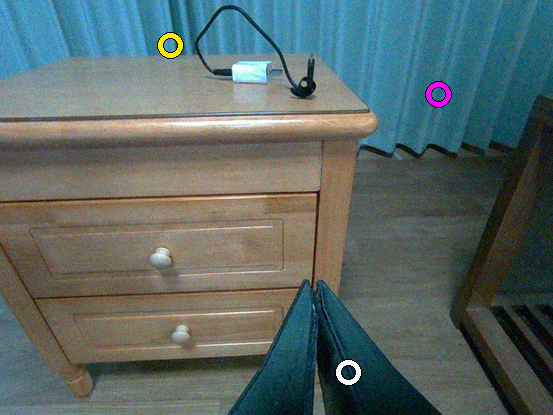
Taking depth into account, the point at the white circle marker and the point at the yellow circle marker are 1197 mm apart.
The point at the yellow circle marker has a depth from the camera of 1069 mm.
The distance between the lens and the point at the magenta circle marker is 1300 mm.
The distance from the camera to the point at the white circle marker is 65 mm.
